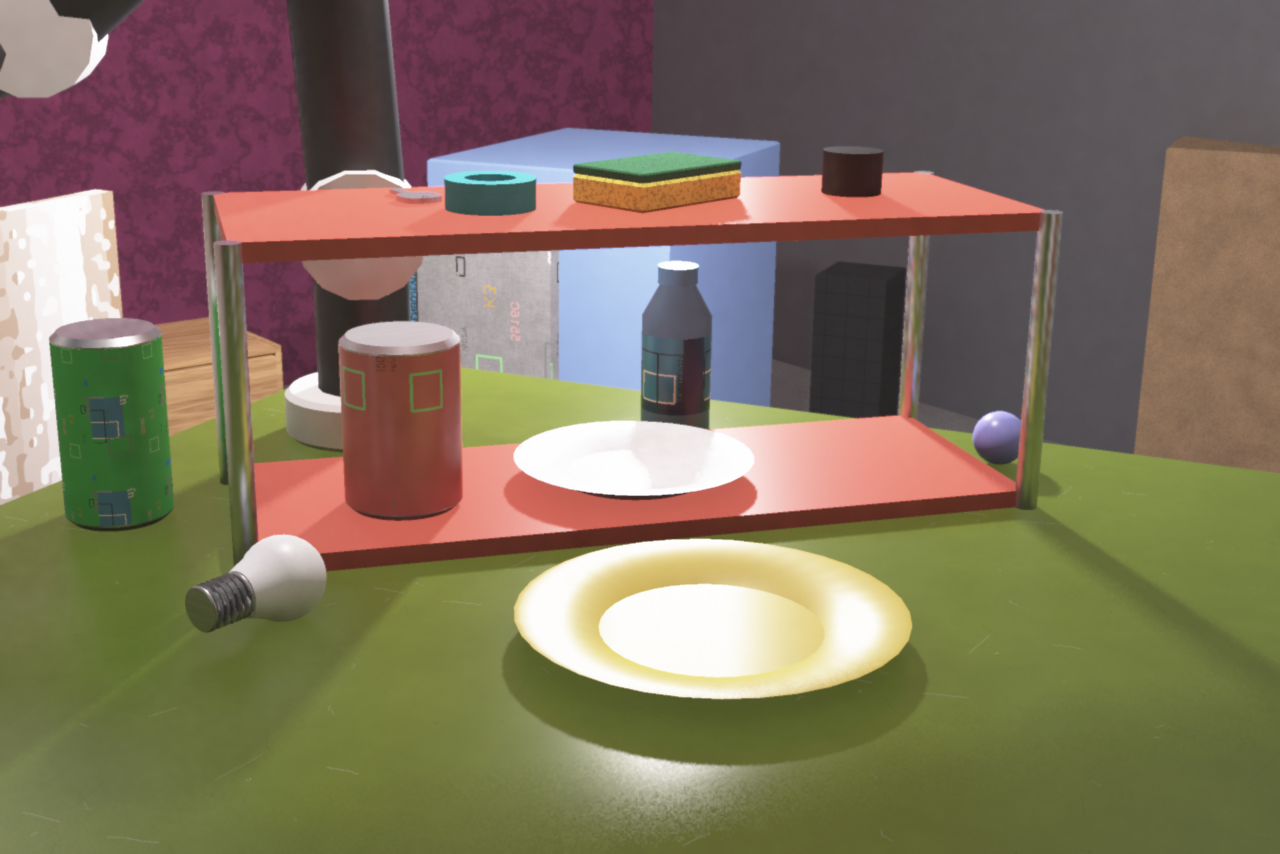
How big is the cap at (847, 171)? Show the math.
Real span ≈ 4.0 cm
Opposite edges: (822, 170), (882, 173)
Span in pixels = √((882 - 822)² + (173 - 170)²) = 60 px
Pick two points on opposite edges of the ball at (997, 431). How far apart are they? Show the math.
Real span ≈ 3.7 cm
Opposite edges: (997, 412), (997, 464)
Span in pixels = 464 - 412 = 52 px
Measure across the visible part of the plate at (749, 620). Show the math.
Real span ≈ 20.9 cm
Opposite edges: (514, 610), (911, 627)
Span in pixels = √((911 - 514)² + (627 - 610)²) = 397 px
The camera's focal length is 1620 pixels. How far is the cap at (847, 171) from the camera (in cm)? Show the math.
Depth = focal length · real span / span in pixels = 1620 · 4.0 / 60 = 108.0 cm
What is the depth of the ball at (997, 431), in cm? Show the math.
Depth = focal length · real span / span in pixels = 1620 · 3.7 / 52 = 115.3 cm
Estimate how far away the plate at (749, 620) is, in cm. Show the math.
Depth = focal length · real span / span in pixels = 1620 · 20.9 / 397 = 85.3 cm
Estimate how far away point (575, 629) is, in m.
0.850
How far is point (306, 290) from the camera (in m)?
4.764
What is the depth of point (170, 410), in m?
2.325
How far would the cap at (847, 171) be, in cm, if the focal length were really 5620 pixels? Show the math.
Depth = focal length · real span / span in pixels = 5620 · 4.0 / 60 = 374.7 cm
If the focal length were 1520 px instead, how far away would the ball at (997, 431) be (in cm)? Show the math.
Depth = focal length · real span / span in pixels = 1520 · 3.7 / 52 = 108.2 cm
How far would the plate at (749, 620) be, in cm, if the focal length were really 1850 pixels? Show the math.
Depth = focal length · real span / span in pixels = 1850 · 20.9 / 397 = 97.4 cm
